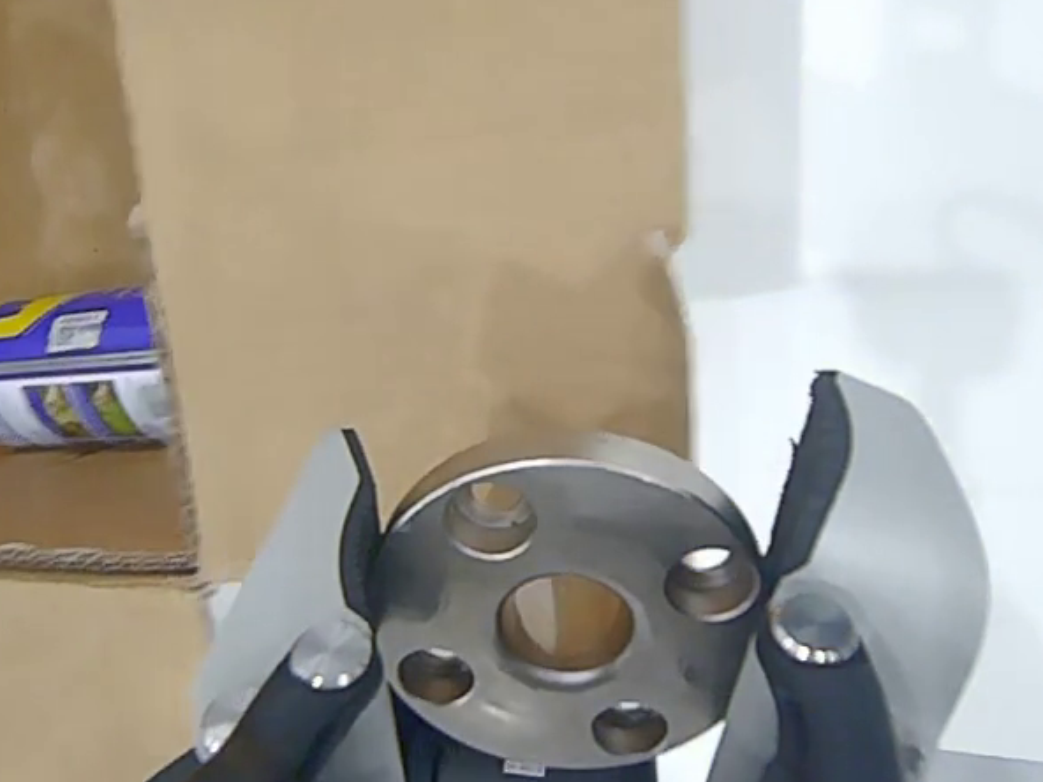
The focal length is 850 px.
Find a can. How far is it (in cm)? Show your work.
Pixel: (67, 367)
Edges: (37, 299), (53, 446)
Size in the image = √((53 − 37)² + (446 − 299)²) = 148 px
Real size ≈ 6.0 cm
Depth = focal length × real size ÷ size in the image = 850 × 6.0 ÷ 148 = 34.5 cm
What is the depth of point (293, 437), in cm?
19.3
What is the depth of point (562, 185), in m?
0.162
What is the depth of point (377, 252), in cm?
17.6
